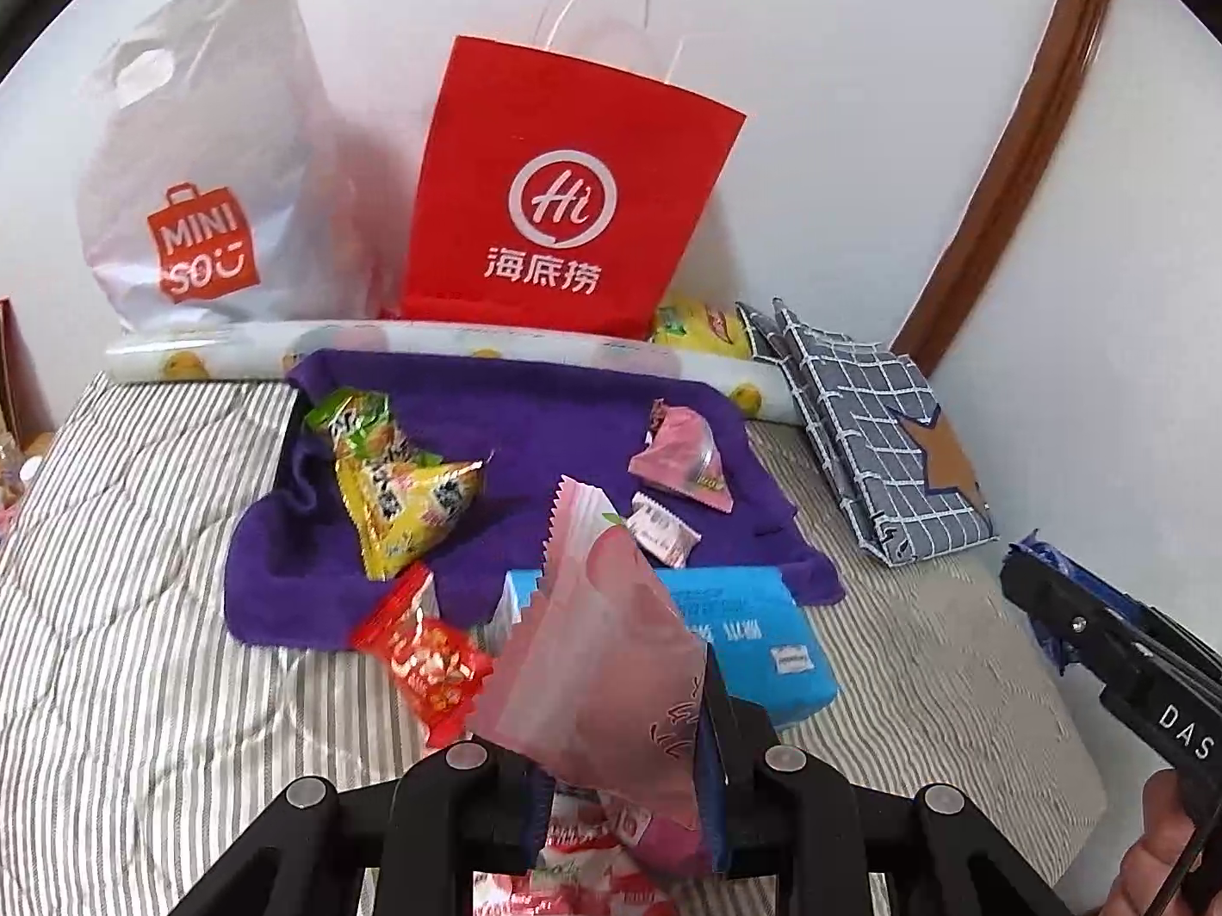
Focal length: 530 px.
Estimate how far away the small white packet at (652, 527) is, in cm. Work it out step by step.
Physical size ≈ 4.4 cm
Opposite edges: (631, 512), (689, 554)
Apparent size = √((689 − 631)² + (554 − 512)²) = 72 px
Distance from the camera = focal length × physical size / apparent size = 530 × 4.4 / 72 = 32.4 cm
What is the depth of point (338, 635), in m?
0.221
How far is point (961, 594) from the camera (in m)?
0.454
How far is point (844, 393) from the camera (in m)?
0.533
